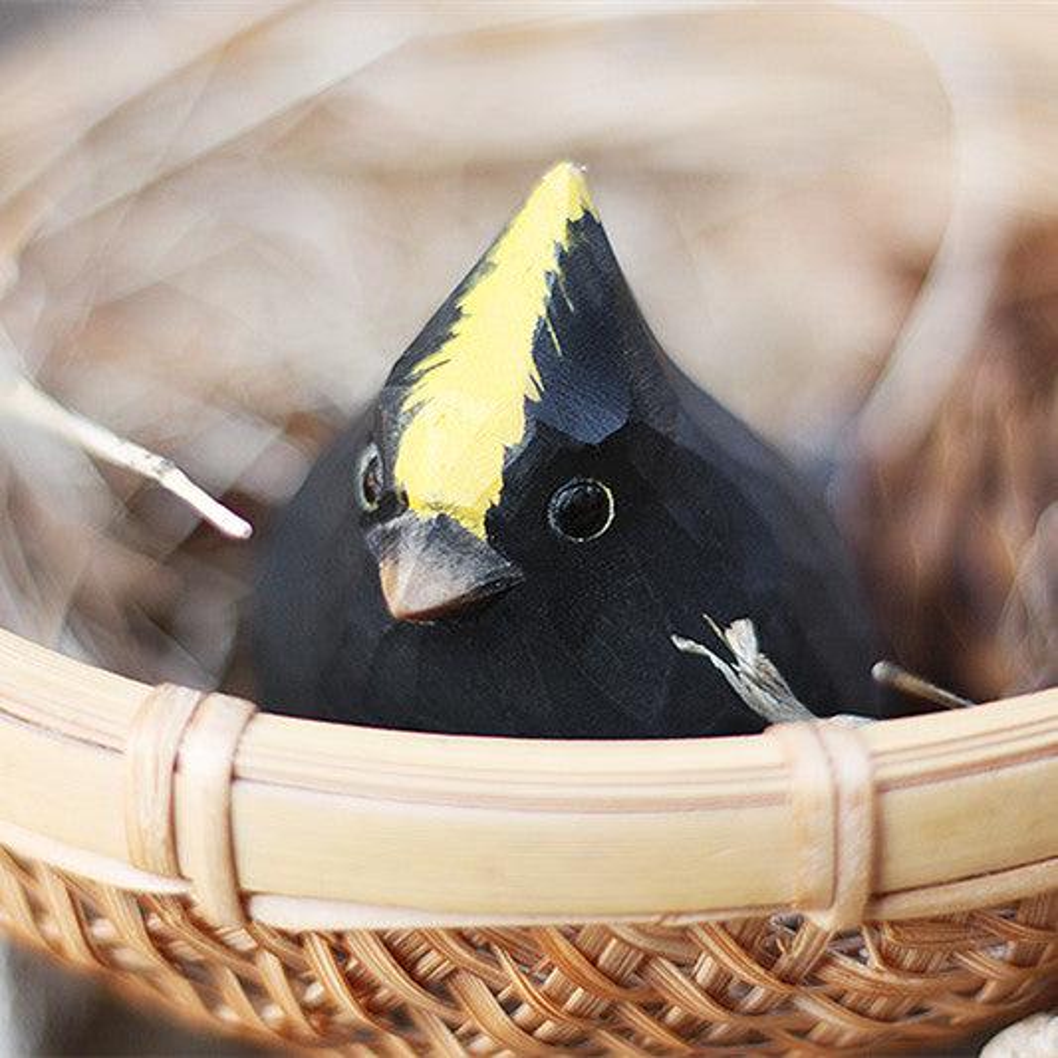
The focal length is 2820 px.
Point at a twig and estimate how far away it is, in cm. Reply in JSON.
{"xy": [751, 671], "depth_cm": 21.3}
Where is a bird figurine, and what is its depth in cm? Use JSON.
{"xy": [552, 527], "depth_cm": 20.4}
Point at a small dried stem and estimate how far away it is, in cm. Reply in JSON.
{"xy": [916, 685], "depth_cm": 22.3}
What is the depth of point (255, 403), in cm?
27.8
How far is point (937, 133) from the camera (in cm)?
27.7
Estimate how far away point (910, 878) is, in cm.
18.6
